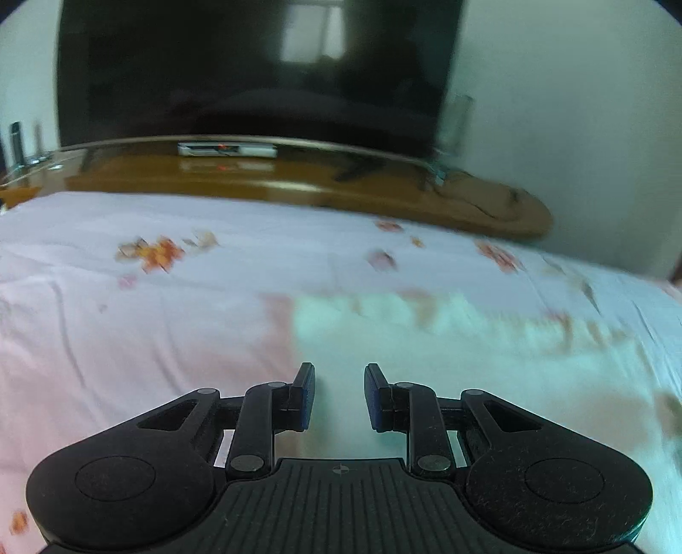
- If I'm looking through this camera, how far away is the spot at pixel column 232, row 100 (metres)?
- From the lens, the spot at pixel column 232, row 100 is about 0.656m away.
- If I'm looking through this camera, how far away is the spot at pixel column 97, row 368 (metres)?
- From the lens, the spot at pixel column 97, row 368 is about 0.162m away.
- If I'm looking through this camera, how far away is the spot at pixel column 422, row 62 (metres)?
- From the lens, the spot at pixel column 422, row 62 is about 0.583m away.
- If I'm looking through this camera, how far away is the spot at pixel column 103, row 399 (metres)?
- From the lens, the spot at pixel column 103, row 399 is about 0.148m away.
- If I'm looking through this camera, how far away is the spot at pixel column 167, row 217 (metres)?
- From the lens, the spot at pixel column 167, row 217 is about 0.314m away.
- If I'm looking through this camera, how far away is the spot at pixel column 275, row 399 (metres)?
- From the lens, the spot at pixel column 275, row 399 is about 0.097m away.
